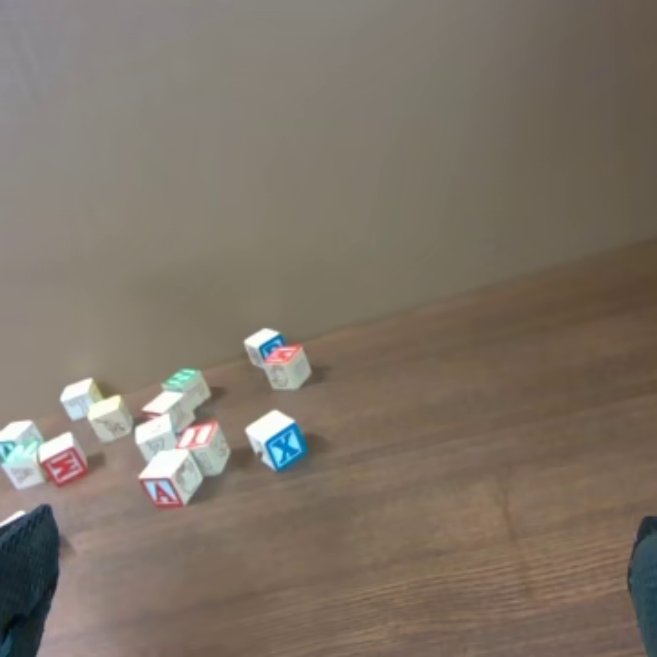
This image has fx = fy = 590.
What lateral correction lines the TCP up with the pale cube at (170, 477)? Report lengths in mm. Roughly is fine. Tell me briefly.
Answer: Roughly 127 mm left.
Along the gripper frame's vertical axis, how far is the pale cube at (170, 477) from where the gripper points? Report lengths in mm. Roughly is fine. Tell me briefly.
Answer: Move 204 mm down.
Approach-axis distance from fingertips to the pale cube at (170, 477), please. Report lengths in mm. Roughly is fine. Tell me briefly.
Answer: About 269 mm along the axis.
